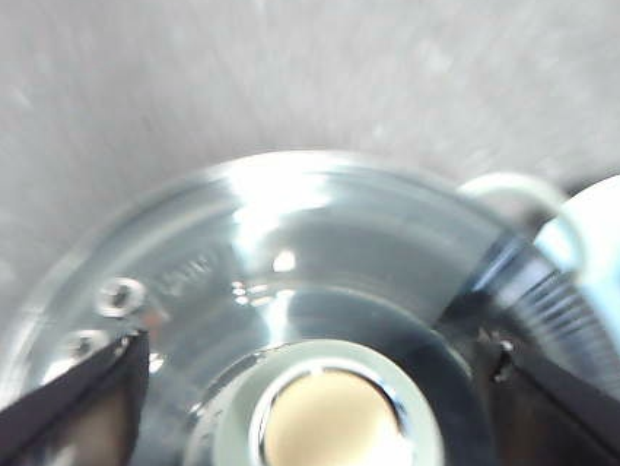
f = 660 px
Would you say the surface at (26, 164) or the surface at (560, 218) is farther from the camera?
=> the surface at (26, 164)
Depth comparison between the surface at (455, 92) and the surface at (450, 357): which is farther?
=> the surface at (455, 92)
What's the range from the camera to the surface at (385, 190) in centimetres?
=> about 27.5 cm
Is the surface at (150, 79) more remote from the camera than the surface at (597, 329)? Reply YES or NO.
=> YES
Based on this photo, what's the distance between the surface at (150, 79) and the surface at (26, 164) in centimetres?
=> about 10.2 cm
